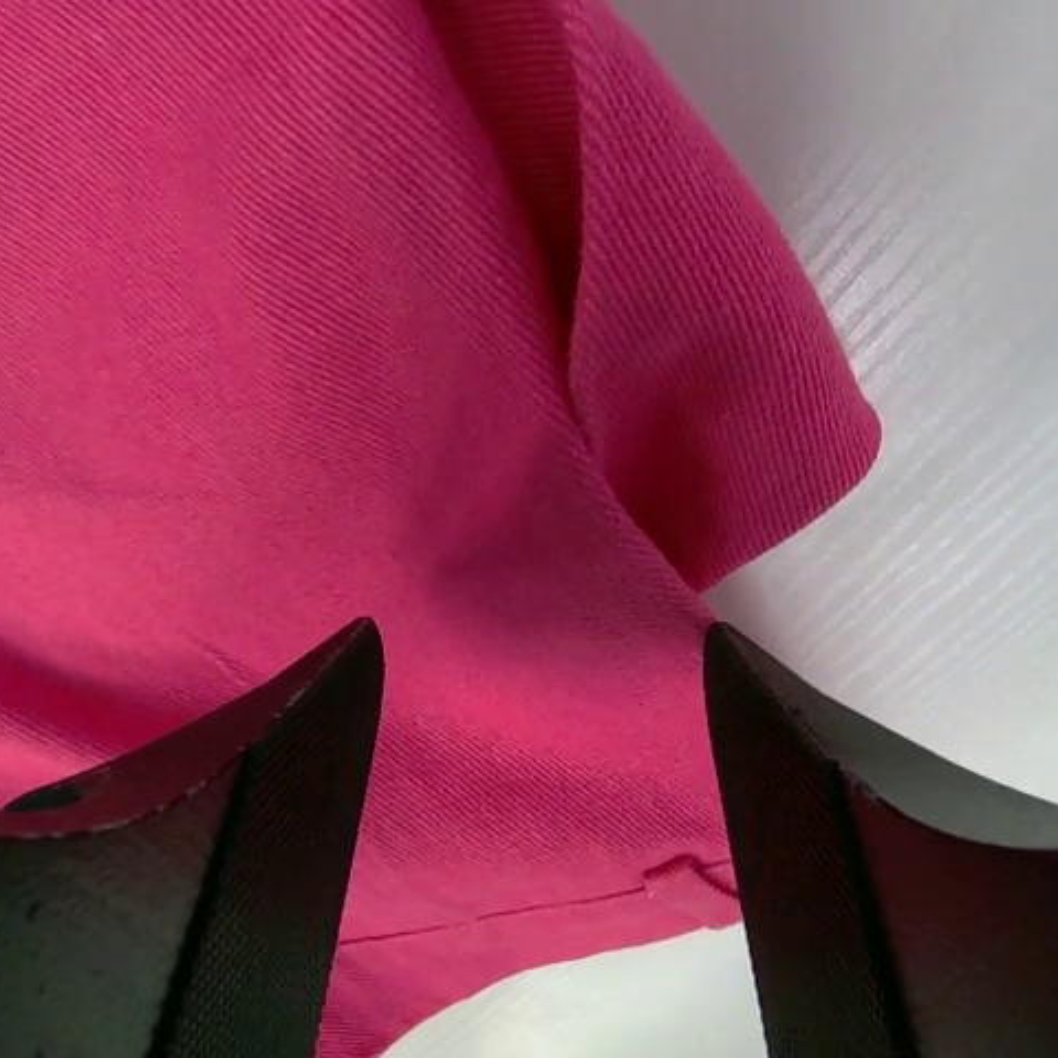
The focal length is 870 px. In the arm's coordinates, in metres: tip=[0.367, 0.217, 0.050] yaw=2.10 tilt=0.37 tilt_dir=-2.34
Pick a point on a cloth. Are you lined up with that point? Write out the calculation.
Cloth: at (274, 320)
Going straight down, the gripper lands at: (545, 599)
Gap right in the image ≈ -0.044 m
Gap up in the image ≈ 0.050 m
Image right, in the arm's axes = (cos(yaw), sin(yaw)) = (cos(2.10), sin(2.10)) = (-0.505, 0.863)
Image up, in the arm's axes = (-sin(yaw), cos(yaw)) = (-0.863, -0.505)
Move = gap right · image right + gap up · image up = -0.044 · (-0.505, 0.863) + 0.050 · (-0.863, -0.505) = (-0.021, -0.063) m
New position = tip + move = (0.367, 0.217) + (-0.021, -0.063) = (0.346, 0.154) m
Distance to move = √((-0.021)² + (-0.063)²) = 0.066 m
Lined up (within 0.02 m)? 0.066 ≥ 0.02, so no
